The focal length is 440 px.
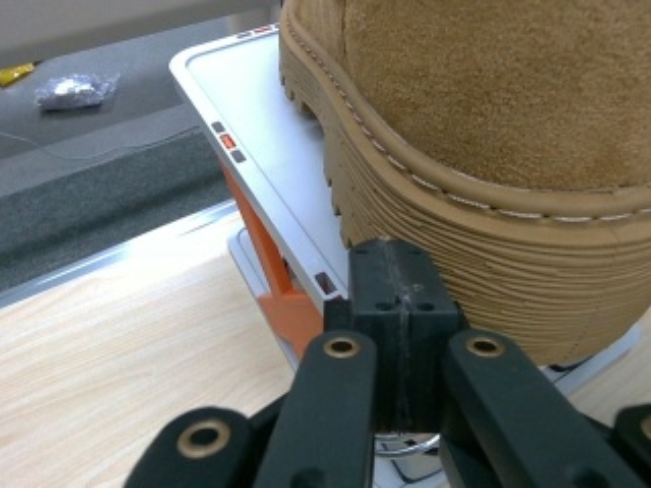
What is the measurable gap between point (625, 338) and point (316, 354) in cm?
33.1

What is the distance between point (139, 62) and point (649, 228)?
2.179 m

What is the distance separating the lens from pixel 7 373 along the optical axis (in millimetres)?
332

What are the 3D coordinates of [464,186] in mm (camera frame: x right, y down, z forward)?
(29, -12, 90)

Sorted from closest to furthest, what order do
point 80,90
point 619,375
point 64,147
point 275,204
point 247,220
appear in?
point 275,204 < point 247,220 < point 619,375 < point 64,147 < point 80,90

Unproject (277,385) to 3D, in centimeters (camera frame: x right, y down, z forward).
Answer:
(-3.3, 10.0, 31.4)

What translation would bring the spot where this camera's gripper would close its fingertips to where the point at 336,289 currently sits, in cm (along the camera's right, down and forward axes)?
(-1.2, 0.9, 4.4)

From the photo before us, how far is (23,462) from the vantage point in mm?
292

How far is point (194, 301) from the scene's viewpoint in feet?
1.188

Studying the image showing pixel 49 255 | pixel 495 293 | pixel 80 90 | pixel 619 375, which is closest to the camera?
pixel 495 293

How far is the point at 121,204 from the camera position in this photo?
1.379m

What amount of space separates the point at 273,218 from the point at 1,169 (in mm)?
1714

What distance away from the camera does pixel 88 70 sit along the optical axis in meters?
1.912

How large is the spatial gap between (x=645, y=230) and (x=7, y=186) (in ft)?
5.738

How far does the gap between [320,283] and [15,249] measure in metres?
1.422

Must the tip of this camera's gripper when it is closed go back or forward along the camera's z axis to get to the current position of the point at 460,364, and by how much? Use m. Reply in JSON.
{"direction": "back", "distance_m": 0.048}

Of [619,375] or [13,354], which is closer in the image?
[619,375]

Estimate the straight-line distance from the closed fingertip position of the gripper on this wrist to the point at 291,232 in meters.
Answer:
0.071

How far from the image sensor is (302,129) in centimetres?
22.3

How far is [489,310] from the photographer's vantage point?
0.097m

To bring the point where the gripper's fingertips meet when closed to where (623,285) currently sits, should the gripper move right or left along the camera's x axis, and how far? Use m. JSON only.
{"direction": "right", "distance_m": 0.063}

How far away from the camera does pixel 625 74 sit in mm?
94

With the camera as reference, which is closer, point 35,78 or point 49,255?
point 49,255

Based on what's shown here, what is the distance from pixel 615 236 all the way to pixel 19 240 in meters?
1.530

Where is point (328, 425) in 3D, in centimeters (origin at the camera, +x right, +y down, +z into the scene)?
(0.0, 2.2, 5.4)

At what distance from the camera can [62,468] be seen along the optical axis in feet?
0.945

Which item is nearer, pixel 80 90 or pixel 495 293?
pixel 495 293
